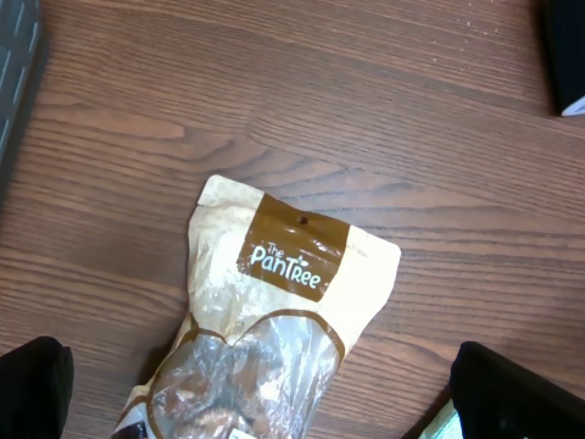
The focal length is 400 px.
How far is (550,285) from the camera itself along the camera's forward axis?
343mm

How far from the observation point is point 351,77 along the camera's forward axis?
329mm

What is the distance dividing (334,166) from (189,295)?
15.2cm

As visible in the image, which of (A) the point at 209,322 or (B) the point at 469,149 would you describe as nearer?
(A) the point at 209,322

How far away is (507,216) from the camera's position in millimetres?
342

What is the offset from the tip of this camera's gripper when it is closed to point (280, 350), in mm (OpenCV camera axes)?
(2, 56, 178)

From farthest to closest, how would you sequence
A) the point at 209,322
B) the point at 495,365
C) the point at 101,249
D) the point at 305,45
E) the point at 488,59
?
1. the point at 488,59
2. the point at 305,45
3. the point at 101,249
4. the point at 209,322
5. the point at 495,365

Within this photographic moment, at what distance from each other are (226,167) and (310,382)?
16.9 cm

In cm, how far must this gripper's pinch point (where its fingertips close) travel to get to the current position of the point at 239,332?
18.1

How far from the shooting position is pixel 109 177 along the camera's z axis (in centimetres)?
29.2

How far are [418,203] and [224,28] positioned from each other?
0.689ft

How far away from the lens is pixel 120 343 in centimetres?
28.5

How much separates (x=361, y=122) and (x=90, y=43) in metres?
0.224

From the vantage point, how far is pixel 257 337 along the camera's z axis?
0.888 feet

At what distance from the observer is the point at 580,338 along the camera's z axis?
0.344 m

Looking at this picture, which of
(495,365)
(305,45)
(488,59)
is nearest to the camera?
(495,365)

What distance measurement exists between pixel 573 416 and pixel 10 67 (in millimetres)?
296

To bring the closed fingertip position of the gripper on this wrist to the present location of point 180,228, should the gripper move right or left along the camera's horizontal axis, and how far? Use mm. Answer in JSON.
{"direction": "left", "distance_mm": 76}

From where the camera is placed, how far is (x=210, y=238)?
27.3 cm

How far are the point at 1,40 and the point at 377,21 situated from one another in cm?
27.4

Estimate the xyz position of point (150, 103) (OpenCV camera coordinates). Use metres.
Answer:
(-0.111, -0.091, 0.301)

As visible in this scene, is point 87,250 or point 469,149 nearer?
point 87,250

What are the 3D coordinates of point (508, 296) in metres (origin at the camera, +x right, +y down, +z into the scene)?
(0.174, 0.063, 0.337)

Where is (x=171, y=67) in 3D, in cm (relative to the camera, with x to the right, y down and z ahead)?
(-9.6, -12.0, 30.5)

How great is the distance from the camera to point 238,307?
0.885 feet

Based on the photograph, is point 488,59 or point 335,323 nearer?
point 335,323

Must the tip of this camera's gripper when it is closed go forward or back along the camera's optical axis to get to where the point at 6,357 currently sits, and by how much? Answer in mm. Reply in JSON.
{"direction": "back", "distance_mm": 21}
